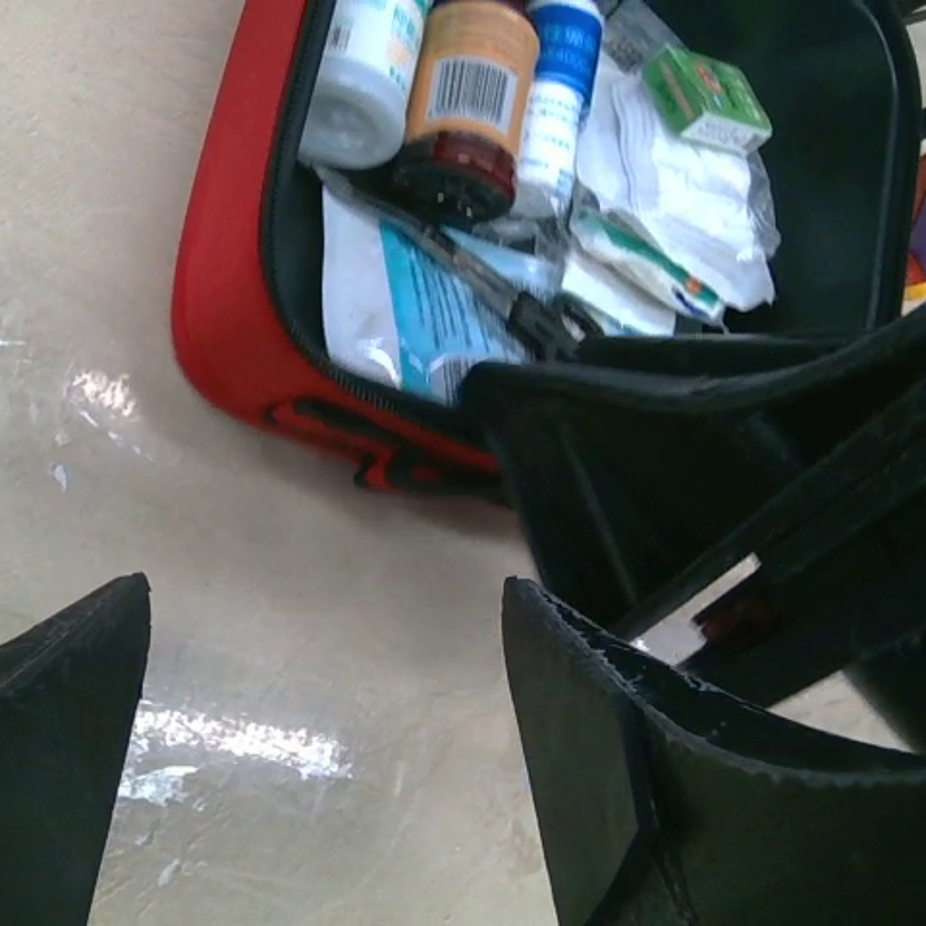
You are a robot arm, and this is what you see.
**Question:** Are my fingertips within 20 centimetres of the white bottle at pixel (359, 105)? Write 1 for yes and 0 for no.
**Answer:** 1

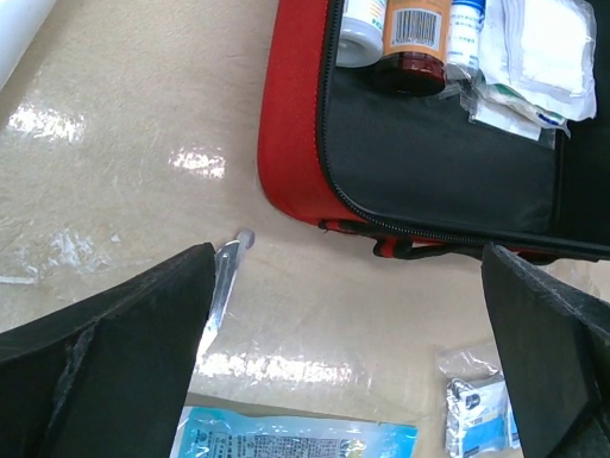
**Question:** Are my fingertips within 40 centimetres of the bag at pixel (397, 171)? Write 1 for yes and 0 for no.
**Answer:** 1

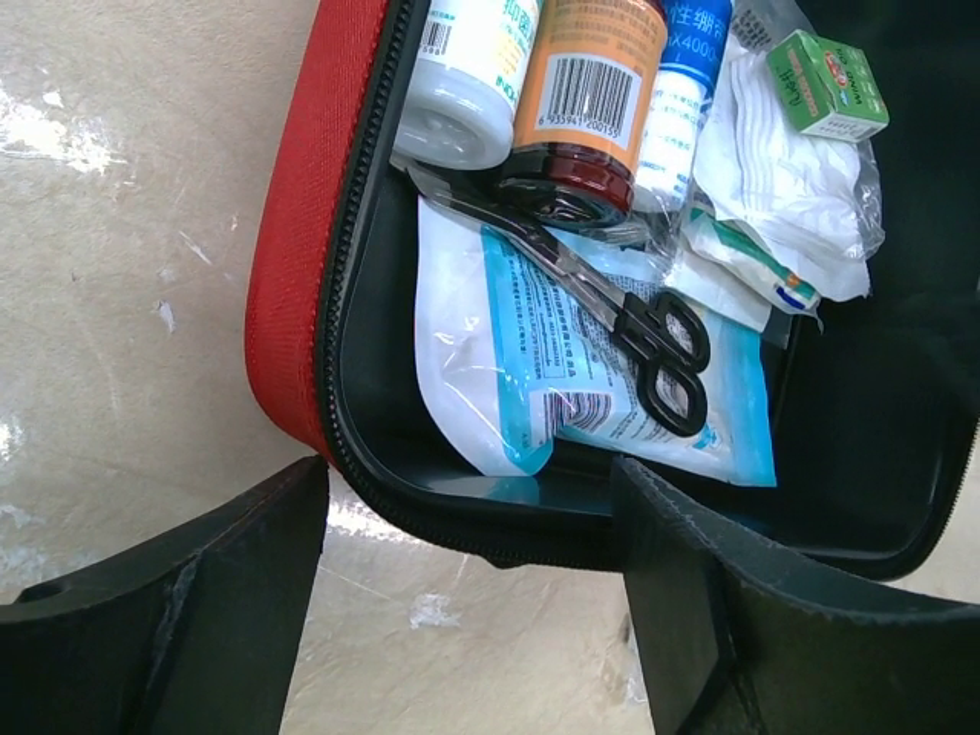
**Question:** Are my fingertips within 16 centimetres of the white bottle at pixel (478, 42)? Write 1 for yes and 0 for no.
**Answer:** 1

